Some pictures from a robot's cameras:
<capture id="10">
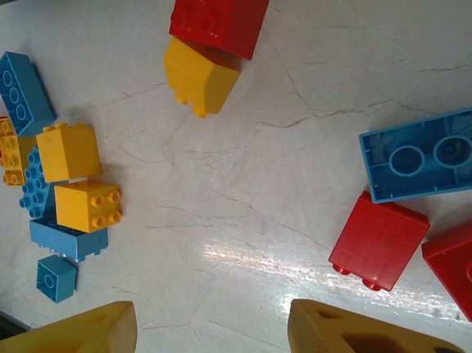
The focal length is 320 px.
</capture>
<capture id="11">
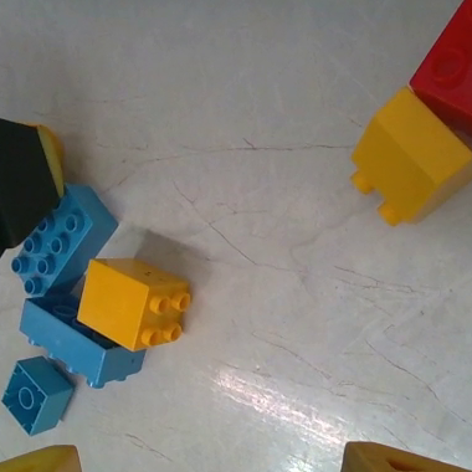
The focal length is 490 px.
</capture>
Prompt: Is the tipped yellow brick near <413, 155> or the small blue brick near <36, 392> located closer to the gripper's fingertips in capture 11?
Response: the tipped yellow brick

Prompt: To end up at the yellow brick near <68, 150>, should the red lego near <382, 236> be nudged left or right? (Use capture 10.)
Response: left

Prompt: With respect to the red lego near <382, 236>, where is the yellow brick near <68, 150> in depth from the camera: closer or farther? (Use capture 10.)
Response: farther

